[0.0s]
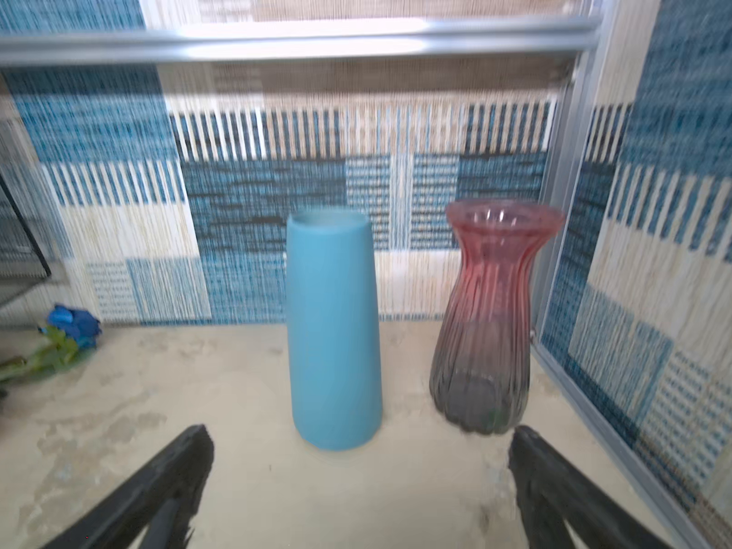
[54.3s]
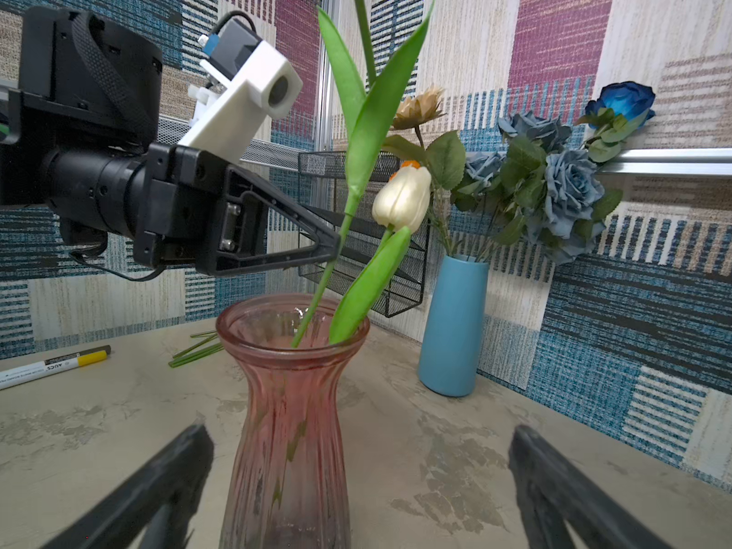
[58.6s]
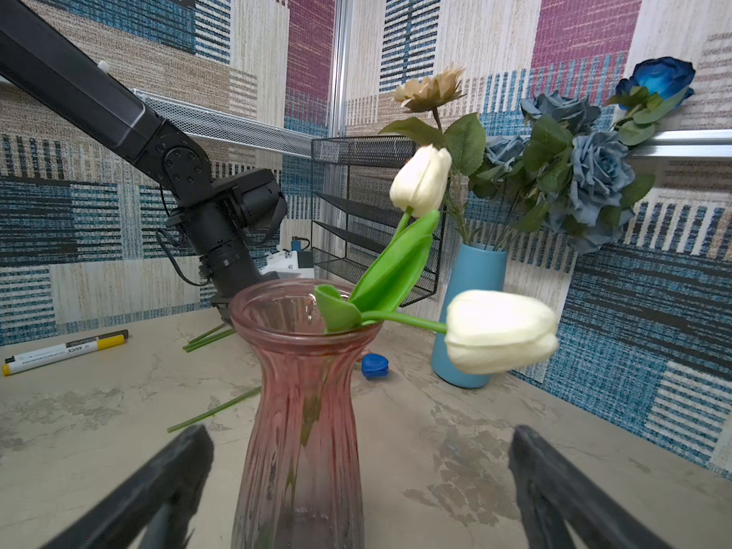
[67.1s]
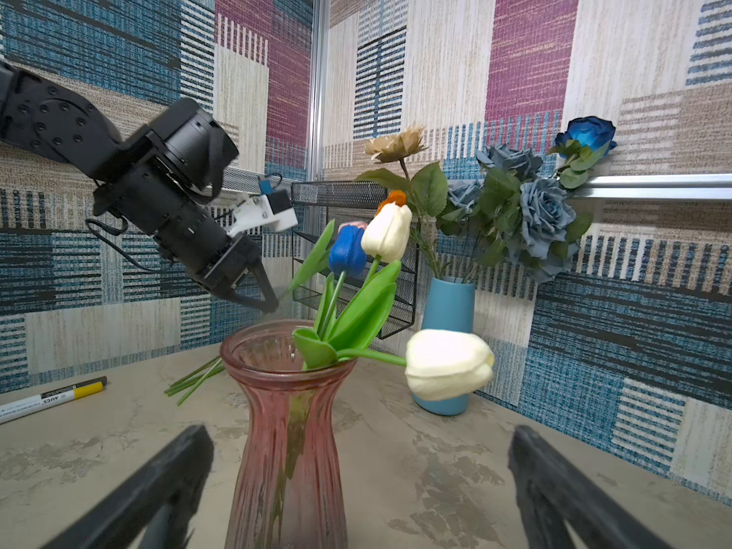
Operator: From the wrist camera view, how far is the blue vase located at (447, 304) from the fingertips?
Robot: 44.0 centimetres
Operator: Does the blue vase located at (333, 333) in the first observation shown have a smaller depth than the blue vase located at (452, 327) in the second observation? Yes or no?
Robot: Yes
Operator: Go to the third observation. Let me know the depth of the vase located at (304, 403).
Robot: 18.3 centimetres
